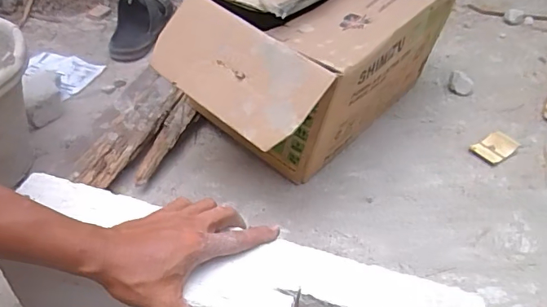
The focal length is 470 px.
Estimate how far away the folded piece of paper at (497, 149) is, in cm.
86.4
